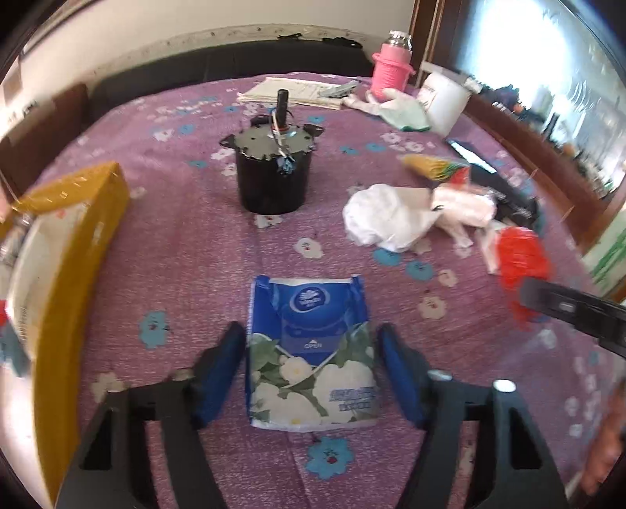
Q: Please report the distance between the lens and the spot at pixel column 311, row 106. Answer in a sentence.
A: The camera sees the spot at pixel column 311, row 106 at a depth of 34.3 cm.
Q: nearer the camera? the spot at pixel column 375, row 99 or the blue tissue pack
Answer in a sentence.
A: Between the blue tissue pack and the spot at pixel column 375, row 99, the nearer to the camera turns out to be the blue tissue pack.
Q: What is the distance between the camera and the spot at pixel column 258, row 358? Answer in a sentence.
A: The spot at pixel column 258, row 358 sits 9.5 cm from the camera.
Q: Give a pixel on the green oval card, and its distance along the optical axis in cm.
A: I don't see the green oval card anywhere in the frame.
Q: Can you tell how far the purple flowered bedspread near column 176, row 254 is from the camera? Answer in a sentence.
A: The z-distance from the camera to the purple flowered bedspread near column 176, row 254 is 14.6 cm.
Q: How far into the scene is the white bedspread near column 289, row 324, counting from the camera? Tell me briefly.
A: I can't see the white bedspread here.
